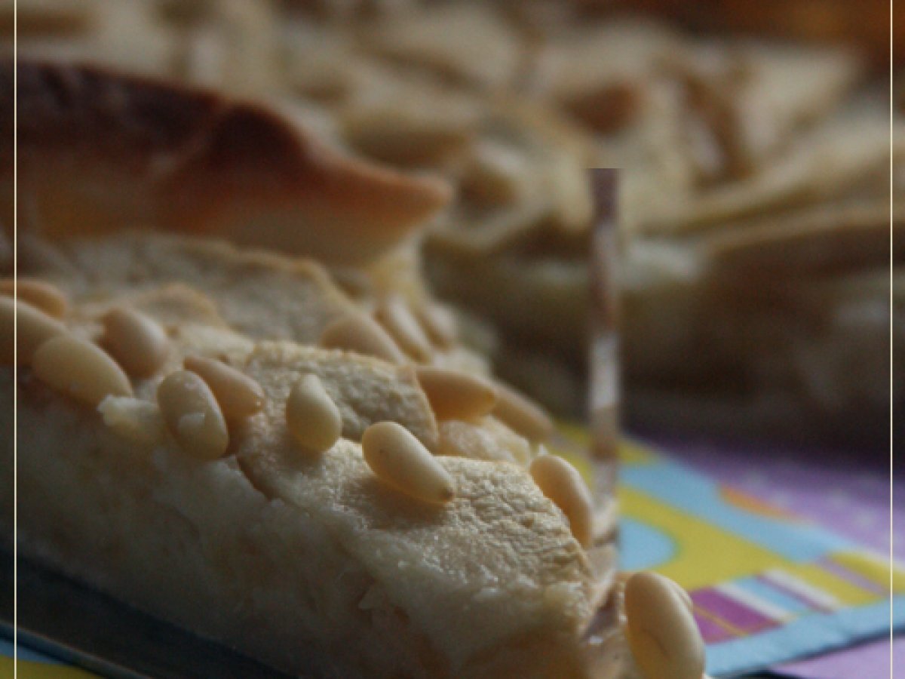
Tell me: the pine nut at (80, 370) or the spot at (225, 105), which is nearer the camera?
pine nut at (80, 370)
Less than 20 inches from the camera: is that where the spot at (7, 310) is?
Yes
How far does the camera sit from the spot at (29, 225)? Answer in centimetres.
24.0
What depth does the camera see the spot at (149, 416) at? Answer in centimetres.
18.7
